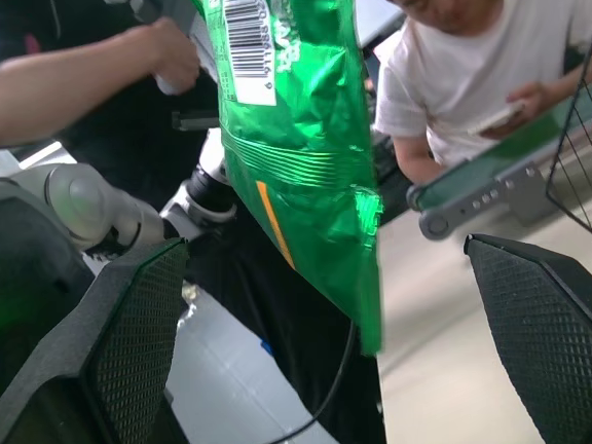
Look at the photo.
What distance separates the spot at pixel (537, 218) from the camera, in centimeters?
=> About 44.9 centimeters from the camera.
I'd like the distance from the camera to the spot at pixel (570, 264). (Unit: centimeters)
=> Maybe 7.5 centimeters.
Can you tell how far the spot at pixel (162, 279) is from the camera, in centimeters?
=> It's roughly 8.4 centimeters from the lens.
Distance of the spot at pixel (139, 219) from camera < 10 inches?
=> no
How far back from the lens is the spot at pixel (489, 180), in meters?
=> About 0.447 meters from the camera.
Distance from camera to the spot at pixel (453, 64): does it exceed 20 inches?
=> yes
